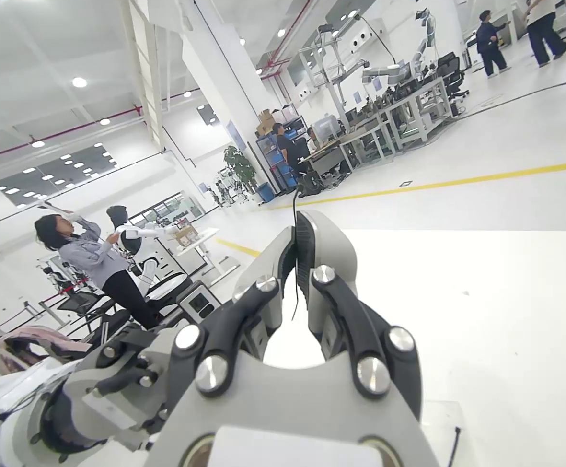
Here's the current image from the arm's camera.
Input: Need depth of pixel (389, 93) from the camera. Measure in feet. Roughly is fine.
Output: The camera is 11ft from pixel (389, 93).
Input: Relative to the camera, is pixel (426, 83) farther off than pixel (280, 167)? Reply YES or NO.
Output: NO
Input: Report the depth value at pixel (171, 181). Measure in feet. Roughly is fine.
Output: I'd say 22ft.
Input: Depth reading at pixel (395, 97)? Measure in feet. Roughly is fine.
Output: I'd say 11ft.
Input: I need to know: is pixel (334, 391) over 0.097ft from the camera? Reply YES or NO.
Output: YES
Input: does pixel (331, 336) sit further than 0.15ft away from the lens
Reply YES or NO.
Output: YES
